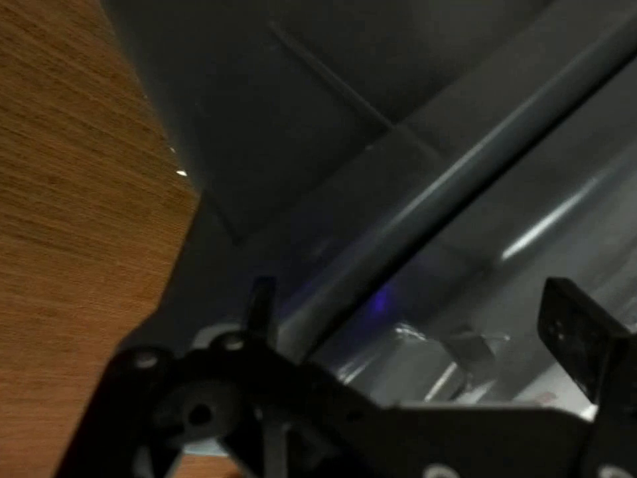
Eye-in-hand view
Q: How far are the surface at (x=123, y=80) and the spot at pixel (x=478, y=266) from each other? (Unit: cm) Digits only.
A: 101.2
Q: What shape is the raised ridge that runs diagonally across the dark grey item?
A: It is long, straight and narrow with a rounded top.
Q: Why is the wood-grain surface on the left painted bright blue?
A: It isn't blue; the wood-grain surface is brown.
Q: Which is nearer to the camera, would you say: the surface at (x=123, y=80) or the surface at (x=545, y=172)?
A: surface at (x=545, y=172)
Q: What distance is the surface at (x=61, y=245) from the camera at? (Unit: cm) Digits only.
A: 116.6
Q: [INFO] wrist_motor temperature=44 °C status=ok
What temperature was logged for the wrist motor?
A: The logged wrist motor temperature was 44 °C.
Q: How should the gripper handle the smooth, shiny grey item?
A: Grip gently but firmly to prevent slipping.
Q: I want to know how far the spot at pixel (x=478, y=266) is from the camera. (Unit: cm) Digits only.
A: 15.7
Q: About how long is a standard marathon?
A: A standard marathon is about 42.2 kilometres long.
